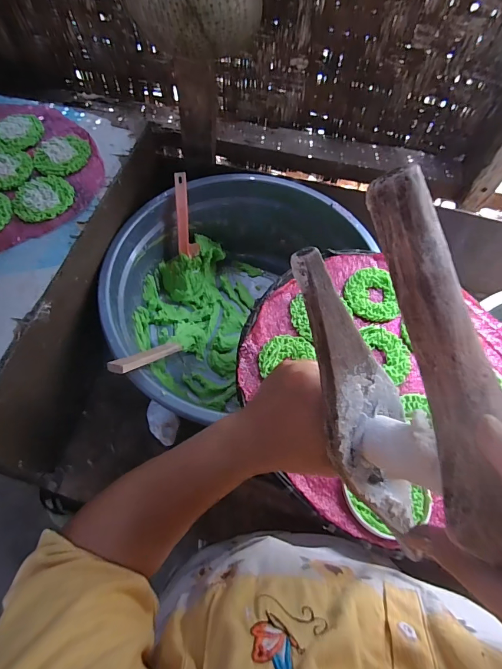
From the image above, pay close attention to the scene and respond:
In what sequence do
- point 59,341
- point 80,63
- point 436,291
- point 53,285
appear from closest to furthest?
point 436,291
point 53,285
point 59,341
point 80,63

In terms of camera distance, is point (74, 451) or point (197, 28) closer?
point (197, 28)

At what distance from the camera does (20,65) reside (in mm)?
675

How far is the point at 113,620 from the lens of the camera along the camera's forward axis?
231 millimetres

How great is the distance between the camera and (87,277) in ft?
1.553

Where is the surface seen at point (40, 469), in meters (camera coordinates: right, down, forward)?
(-0.307, 0.193, 0.513)

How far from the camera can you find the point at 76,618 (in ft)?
0.729

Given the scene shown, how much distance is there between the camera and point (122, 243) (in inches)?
20.06

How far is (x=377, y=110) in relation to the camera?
645mm

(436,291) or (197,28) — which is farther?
(197,28)

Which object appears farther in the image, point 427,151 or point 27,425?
point 427,151

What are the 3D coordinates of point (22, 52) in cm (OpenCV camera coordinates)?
(-46.8, -57.9, 64.9)

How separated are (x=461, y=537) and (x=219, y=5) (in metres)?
0.539

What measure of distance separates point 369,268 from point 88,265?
390 millimetres

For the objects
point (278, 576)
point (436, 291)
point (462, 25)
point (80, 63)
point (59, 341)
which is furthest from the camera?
point (80, 63)

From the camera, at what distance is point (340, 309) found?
0.710 ft

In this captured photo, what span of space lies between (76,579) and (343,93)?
0.779 meters

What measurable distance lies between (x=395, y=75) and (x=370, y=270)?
37.2 centimetres

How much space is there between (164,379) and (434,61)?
2.187 ft

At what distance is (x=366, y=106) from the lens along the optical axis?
644 millimetres

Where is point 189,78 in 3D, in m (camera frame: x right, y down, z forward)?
(-0.096, -0.401, 0.515)

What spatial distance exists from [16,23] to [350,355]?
878mm

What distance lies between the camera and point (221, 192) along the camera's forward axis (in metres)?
0.601
